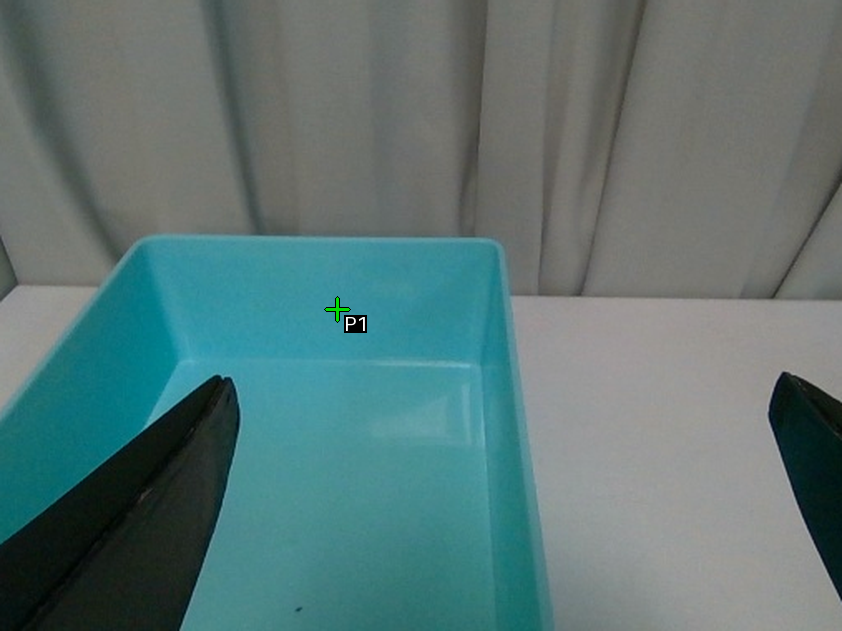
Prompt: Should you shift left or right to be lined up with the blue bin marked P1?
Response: Left.

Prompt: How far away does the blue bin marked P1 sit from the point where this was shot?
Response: Around 451 mm.

